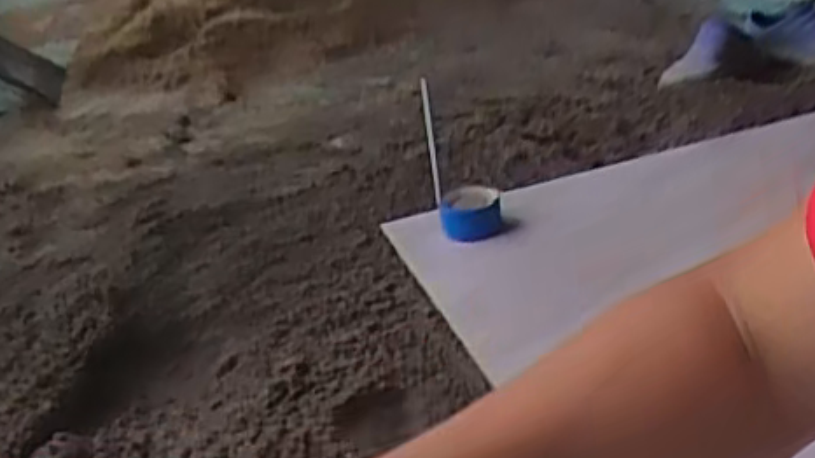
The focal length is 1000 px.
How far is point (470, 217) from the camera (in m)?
1.21
